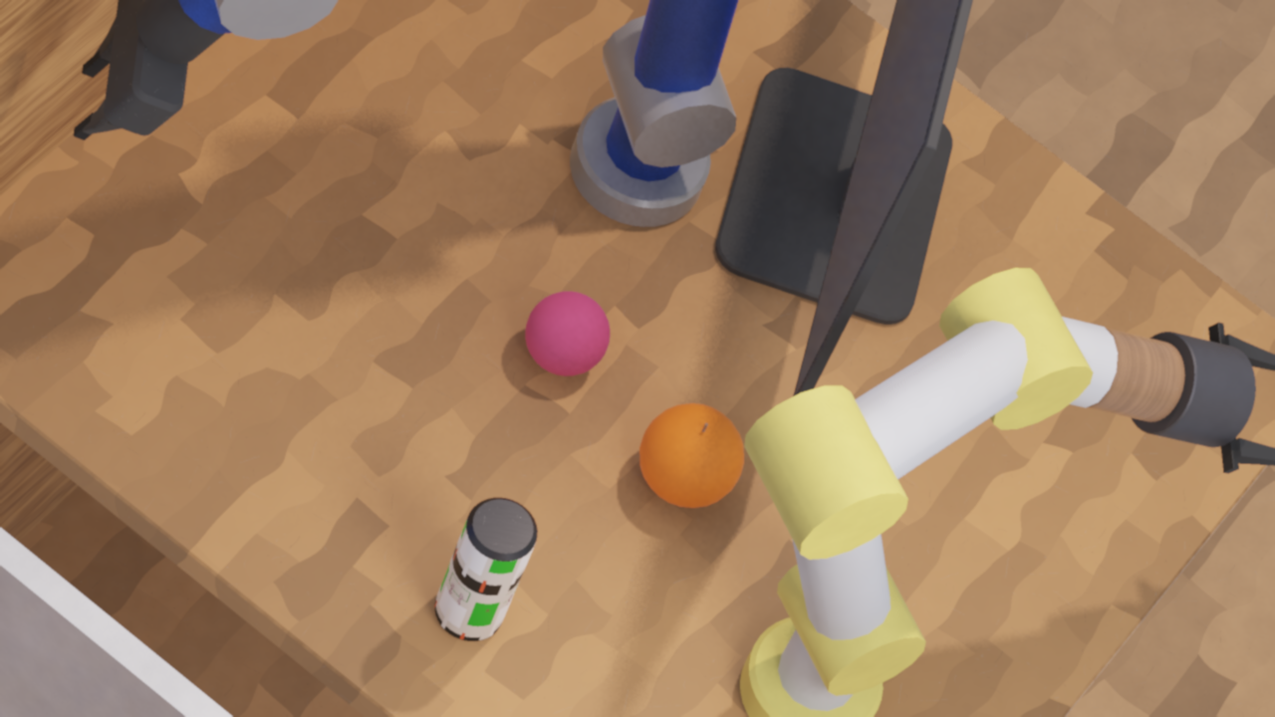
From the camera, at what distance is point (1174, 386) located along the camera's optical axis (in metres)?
2.814

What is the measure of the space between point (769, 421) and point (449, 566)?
390 mm

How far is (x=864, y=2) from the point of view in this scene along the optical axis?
425.9 centimetres

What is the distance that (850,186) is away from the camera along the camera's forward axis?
10.012 ft

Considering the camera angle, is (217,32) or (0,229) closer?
(217,32)

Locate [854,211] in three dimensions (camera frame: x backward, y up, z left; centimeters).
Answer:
(-295.9, 11.3, -16.6)

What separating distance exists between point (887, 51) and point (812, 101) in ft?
0.426

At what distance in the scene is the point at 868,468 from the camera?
8.311 feet

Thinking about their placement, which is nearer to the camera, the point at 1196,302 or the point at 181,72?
the point at 181,72

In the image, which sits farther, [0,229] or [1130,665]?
[1130,665]

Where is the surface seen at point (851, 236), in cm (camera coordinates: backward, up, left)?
(-292.0, 9.2, -16.2)

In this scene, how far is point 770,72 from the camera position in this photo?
127.58 inches

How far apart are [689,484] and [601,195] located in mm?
289

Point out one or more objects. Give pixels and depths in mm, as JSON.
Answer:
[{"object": "can", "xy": [485, 569], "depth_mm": 2802}, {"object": "ball", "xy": [567, 334], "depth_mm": 2991}]

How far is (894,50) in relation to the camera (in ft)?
10.038

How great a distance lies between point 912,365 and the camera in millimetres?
2669

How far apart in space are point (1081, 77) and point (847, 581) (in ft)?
5.570

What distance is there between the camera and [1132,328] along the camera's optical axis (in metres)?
3.197
